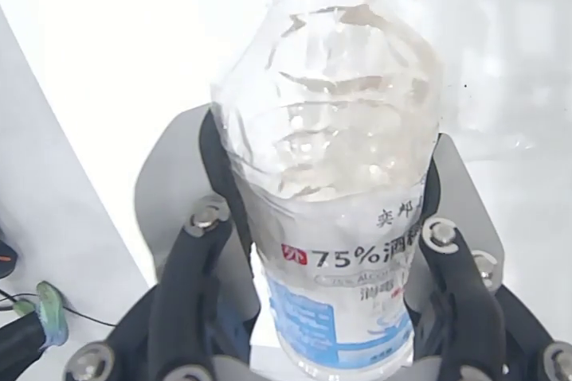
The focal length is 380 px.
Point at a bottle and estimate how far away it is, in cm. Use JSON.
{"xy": [329, 107], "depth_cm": 8.8}
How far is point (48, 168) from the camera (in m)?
1.257
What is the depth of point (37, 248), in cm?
148.9
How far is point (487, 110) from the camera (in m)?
0.198
